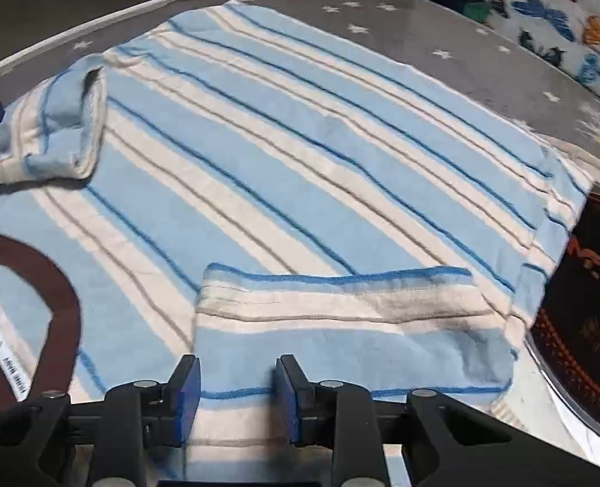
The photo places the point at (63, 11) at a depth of 213 cm.
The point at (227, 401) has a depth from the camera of 17 cm.
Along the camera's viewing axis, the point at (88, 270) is 20 cm out.
